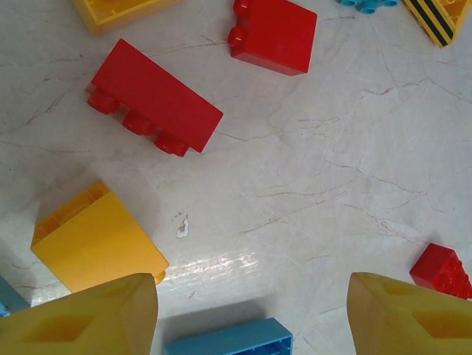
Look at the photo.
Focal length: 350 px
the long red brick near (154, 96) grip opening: 2.6 centimetres.
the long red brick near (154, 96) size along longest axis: 4.8 centimetres.
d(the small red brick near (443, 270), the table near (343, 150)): 12.4 centimetres.
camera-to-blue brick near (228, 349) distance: 16.7 centimetres.
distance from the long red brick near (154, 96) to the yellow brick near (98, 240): 5.6 centimetres.
